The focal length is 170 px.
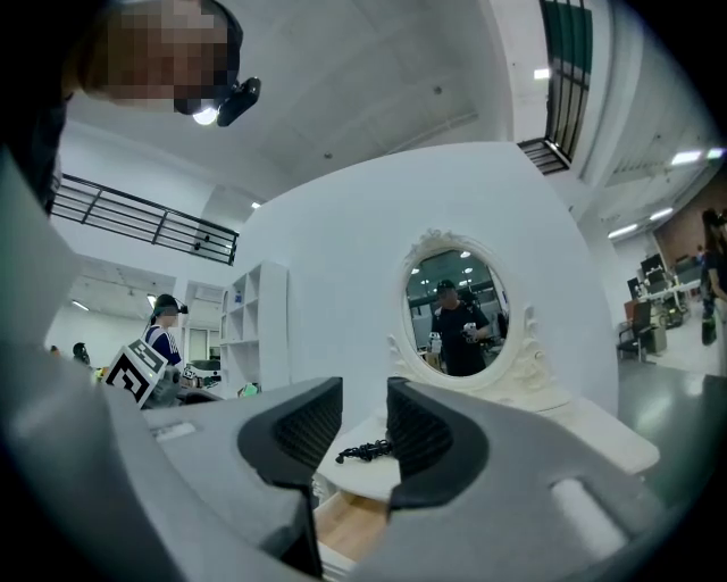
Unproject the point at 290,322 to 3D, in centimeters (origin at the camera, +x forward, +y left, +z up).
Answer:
(129.1, 60.1, -25.5)

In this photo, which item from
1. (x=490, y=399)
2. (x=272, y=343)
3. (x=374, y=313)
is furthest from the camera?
(x=272, y=343)

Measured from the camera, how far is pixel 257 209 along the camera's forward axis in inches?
104.79

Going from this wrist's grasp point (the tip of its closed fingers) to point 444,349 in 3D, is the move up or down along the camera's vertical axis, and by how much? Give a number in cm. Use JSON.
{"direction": "down", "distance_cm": 20.6}

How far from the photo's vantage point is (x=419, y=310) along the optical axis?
78.2cm

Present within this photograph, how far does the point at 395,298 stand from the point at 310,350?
2.286 feet

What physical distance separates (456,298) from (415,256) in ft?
0.884

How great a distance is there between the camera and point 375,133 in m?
3.719

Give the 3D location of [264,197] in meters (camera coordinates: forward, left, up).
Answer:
(4.513, 3.165, 2.909)

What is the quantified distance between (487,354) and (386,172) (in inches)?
48.44

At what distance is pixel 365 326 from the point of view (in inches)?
35.45

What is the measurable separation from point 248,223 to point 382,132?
419.0 centimetres

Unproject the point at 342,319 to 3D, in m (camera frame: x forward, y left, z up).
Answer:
(0.999, 0.136, -0.176)

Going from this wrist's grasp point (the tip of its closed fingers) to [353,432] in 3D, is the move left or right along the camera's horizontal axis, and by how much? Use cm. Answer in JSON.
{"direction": "left", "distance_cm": 4.3}

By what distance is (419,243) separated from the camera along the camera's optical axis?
0.775 meters

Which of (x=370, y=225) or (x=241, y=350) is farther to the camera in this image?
(x=241, y=350)

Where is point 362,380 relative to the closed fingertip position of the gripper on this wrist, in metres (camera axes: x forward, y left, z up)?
(0.733, 0.006, -0.420)

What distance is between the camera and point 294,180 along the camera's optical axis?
455.7cm

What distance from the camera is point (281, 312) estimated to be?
1314 millimetres

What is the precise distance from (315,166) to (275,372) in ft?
17.683

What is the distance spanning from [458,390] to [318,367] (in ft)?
2.687

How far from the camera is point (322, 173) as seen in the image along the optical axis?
451.6 centimetres

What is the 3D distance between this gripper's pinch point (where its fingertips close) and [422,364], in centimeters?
69.5

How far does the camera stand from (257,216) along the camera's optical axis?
2501mm

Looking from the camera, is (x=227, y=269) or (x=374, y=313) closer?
(x=374, y=313)

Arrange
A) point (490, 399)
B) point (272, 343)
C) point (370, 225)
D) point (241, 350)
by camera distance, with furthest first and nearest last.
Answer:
point (241, 350)
point (272, 343)
point (370, 225)
point (490, 399)

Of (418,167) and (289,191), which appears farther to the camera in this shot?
(289,191)
